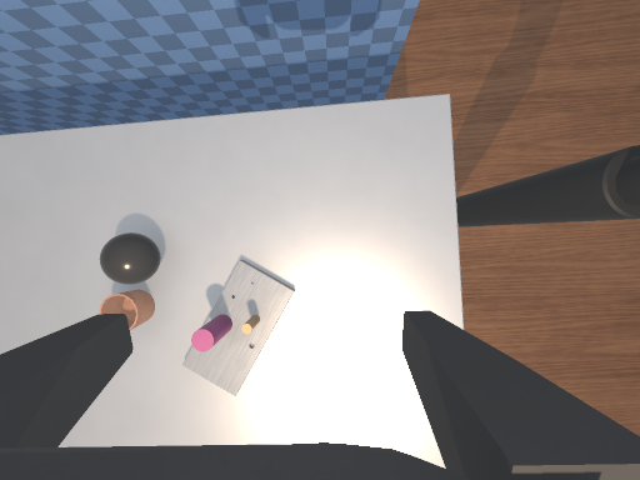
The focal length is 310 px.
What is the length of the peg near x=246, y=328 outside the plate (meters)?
0.041m
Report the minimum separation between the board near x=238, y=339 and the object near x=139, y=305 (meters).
0.072m
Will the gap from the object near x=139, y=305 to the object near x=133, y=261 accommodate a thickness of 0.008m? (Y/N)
Y
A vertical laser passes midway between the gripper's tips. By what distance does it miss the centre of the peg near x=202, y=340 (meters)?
0.158m
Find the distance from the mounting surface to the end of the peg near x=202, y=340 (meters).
0.063m
